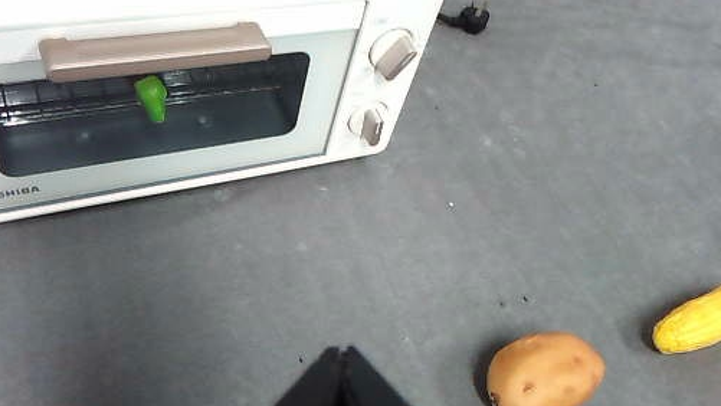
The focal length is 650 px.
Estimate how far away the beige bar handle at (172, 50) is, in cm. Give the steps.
Real span ≈ 13.3 cm
Endpoints: (41, 61), (268, 43)
Span in the image = √((268 − 41)² + (61 − 43)²) = 228 px
Depth = focal length × real span ÷ span in the image = 650 × 13.3 ÷ 228 = 37.9 cm
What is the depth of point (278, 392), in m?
0.489
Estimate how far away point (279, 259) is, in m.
0.557
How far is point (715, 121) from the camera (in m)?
0.800
